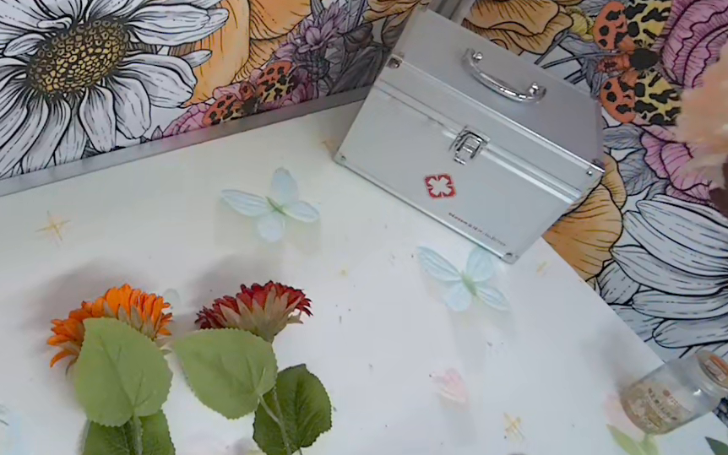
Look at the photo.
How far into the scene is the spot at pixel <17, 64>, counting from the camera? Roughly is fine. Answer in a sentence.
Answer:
From where the picture was taken, the spot at pixel <17, 64> is about 45 cm away.
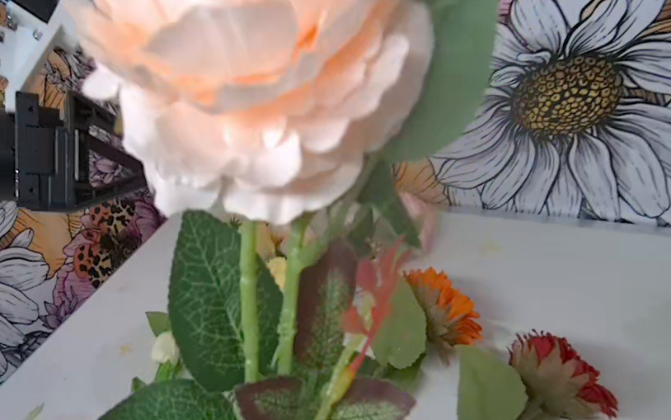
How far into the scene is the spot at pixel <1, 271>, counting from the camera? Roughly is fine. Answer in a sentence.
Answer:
From where the picture was taken, the spot at pixel <1, 271> is about 73 cm away.
